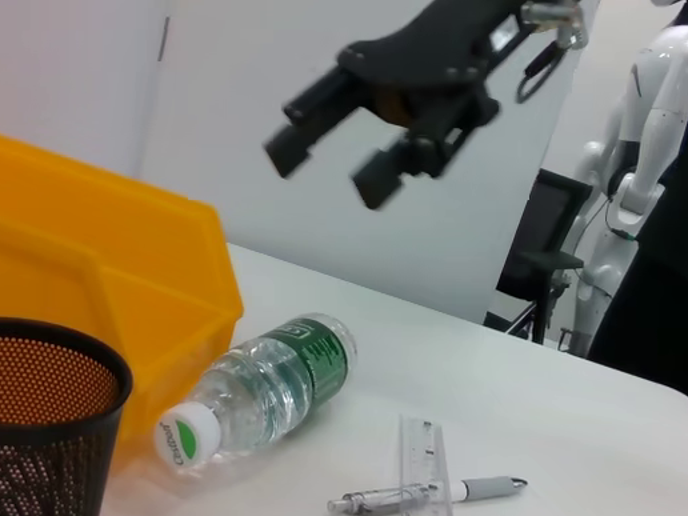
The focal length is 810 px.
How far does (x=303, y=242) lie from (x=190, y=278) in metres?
0.362

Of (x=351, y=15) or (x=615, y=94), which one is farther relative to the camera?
(x=615, y=94)

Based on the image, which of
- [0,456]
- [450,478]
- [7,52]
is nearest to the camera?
[0,456]

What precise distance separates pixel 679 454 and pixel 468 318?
27.1cm

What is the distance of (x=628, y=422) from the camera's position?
675 mm

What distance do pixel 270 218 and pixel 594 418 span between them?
389mm

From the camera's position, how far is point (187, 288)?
20.20 inches

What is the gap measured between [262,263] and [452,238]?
0.651 ft

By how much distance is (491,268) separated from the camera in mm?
842

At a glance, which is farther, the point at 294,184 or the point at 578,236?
the point at 578,236

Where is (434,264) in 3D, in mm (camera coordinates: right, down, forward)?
(95, 7, 851)

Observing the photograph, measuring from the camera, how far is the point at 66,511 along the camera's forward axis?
0.970 ft

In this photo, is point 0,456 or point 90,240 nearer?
point 0,456

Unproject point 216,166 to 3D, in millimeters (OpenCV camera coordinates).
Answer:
(-134, -97, 859)

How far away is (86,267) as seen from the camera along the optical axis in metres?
0.381

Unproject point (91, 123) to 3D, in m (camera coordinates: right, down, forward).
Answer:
(-0.229, -0.122, 0.743)

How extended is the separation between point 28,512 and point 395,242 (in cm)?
59.7

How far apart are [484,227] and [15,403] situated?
573 millimetres

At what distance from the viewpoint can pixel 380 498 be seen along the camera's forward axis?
1.500 ft

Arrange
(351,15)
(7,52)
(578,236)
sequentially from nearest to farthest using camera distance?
(7,52)
(351,15)
(578,236)

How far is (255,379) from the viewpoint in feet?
1.502

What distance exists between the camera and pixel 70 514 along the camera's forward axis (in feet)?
0.977

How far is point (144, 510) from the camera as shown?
0.404m
